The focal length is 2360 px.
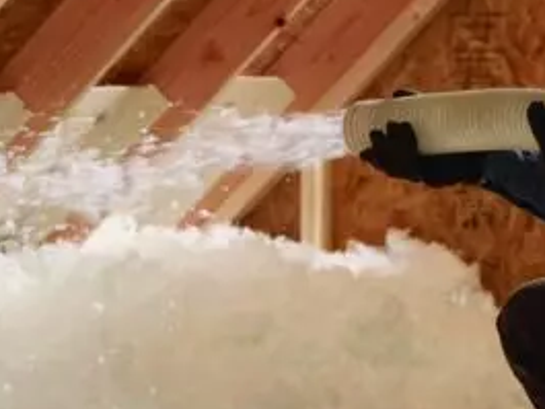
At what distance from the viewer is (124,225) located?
5.26 meters

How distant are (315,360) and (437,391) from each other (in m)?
0.26

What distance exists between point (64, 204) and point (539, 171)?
289 centimetres

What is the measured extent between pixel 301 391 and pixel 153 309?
41 centimetres

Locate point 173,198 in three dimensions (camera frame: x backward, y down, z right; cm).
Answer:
(-545, -1, -23)

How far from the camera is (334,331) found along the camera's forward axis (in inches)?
198

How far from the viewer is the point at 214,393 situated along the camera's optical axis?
4.67 m

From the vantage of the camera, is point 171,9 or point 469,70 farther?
point 469,70

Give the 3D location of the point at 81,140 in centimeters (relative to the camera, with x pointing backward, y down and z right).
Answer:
(-463, -13, -38)

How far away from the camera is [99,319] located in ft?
16.0

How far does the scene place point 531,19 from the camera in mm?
5610

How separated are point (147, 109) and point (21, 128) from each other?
1.91 ft

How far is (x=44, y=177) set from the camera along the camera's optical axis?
181 inches

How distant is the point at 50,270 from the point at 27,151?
692 mm

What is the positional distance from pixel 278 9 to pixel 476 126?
2.52 m

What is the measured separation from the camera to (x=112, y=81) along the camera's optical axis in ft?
15.4

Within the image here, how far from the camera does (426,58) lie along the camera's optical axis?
18.8ft

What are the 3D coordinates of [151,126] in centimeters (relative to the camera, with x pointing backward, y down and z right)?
(-478, -16, -25)

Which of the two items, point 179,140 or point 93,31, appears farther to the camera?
point 179,140

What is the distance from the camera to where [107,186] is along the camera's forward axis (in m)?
5.07
